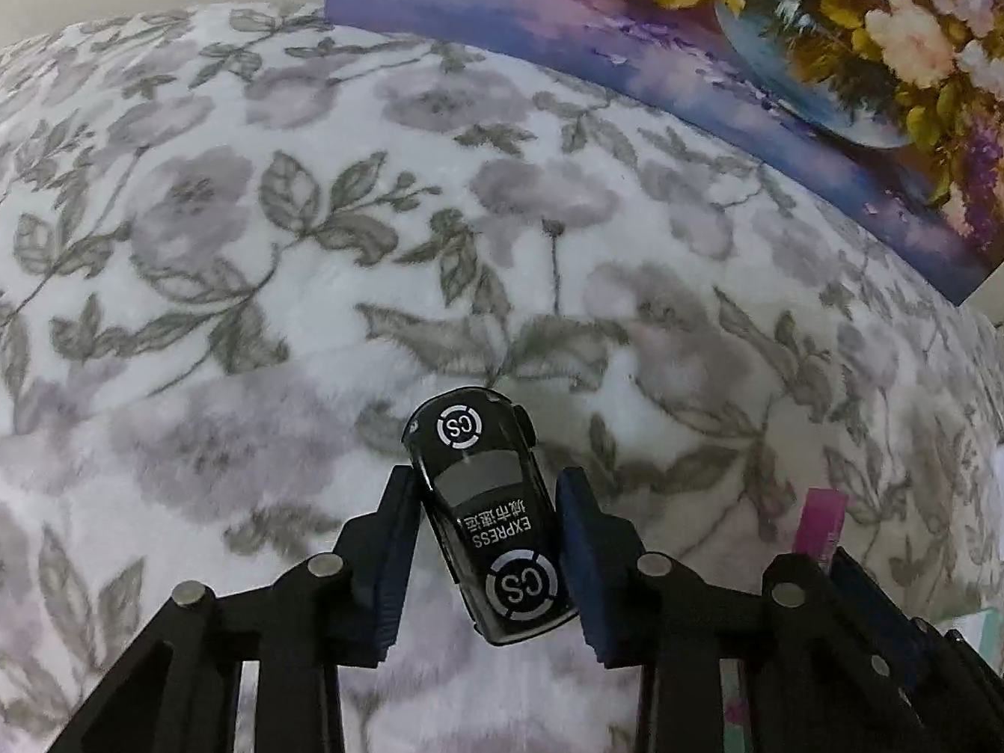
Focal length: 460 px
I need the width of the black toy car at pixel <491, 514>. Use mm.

approx. 30 mm

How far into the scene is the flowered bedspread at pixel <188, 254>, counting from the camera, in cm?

approx. 15.2 cm

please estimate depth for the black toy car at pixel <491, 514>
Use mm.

approx. 105 mm

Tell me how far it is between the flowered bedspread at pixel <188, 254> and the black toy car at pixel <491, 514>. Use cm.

approx. 15.0 cm

